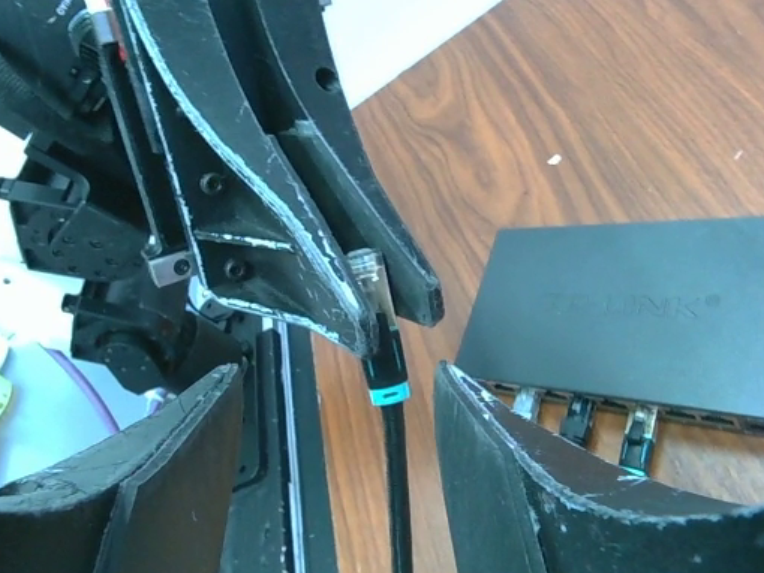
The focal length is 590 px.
> Coming at the flat matte black rectangular switch located at (658, 304) from the side opposite the gripper: is that from the right or left in the image?
right
> Would nudging the flat matte black rectangular switch located at (658, 304) rightward in the camera's view give it more room from the teal boot located at (387, 388)?
yes
